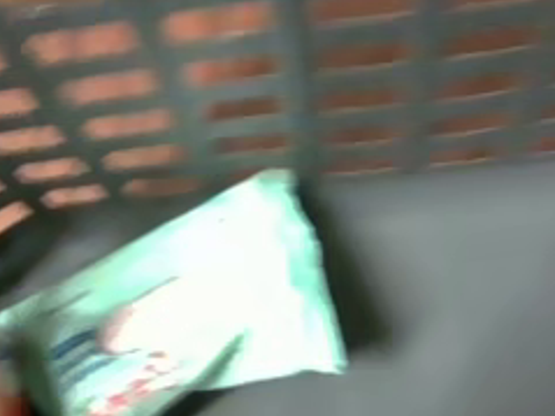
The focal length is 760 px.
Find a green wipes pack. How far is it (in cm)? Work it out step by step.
Position in the image: (200, 312)
Endpoints: (30, 392), (319, 264)
Size in the image = sqrt((319 - 30)^2 + (392 - 264)^2) = 316 px
Real size: about 11.2 cm
Distance = focal length * real size / size in the image = 760 * 11.2 / 316 = 26.9 cm
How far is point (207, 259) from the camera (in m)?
0.26
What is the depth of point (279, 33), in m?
0.20
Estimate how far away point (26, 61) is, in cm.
20.2
